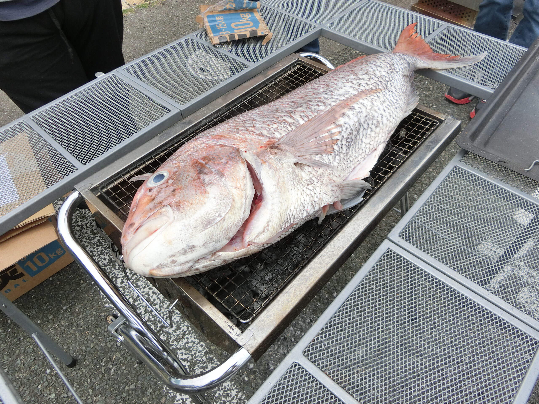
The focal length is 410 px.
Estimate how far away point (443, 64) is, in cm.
89.9
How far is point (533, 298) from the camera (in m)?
0.593
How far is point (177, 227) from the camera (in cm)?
50.6
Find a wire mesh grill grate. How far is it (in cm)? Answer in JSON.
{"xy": [298, 245], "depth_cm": 69.9}
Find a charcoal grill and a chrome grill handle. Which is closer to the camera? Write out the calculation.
Charcoal grill: at (269, 272), depth: about 66.4 cm
Chrome grill handle: at (140, 328), depth: about 57.8 cm
Depths: 57.8 < 66.4
Closer to the camera: chrome grill handle
